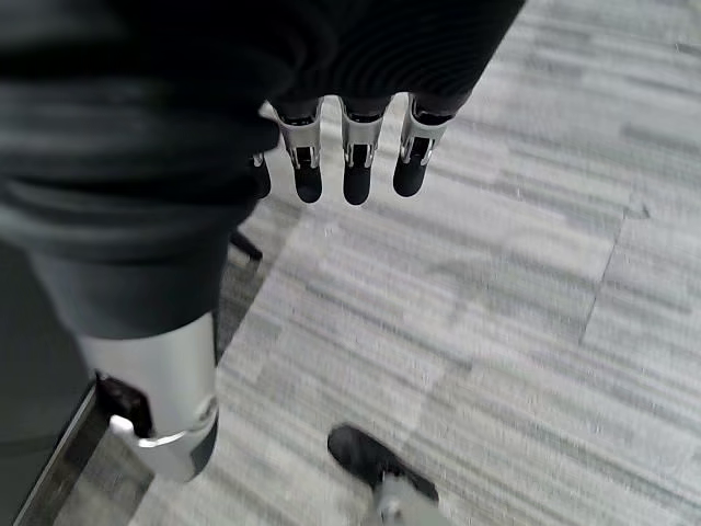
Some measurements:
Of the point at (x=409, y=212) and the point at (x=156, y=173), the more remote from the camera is the point at (x=409, y=212).
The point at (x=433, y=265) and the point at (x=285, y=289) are 27 cm apart.
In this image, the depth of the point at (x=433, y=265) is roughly 60 cm.
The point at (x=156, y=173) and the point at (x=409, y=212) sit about 62 cm from each other.
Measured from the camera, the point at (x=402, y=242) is 62 cm away.
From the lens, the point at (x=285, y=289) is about 65 cm away.
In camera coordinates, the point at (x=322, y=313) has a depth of 62 cm.
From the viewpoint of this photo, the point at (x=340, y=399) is 57 cm away.
